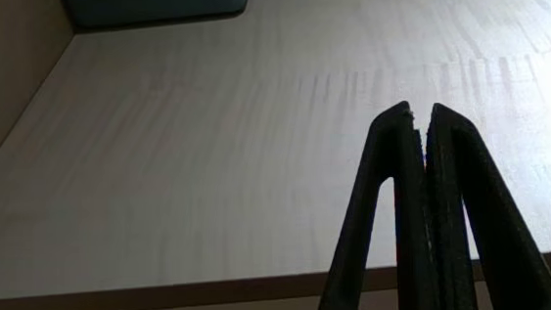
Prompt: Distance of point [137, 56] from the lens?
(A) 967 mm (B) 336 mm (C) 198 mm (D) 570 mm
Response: D

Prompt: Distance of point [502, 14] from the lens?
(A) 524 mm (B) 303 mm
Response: A

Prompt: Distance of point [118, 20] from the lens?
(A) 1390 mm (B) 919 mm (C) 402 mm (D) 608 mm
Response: D

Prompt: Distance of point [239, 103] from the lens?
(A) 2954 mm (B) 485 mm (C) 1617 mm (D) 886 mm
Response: B

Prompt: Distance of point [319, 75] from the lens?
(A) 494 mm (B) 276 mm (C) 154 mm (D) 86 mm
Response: A

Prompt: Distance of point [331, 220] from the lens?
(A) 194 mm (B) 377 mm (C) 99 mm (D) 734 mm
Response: B

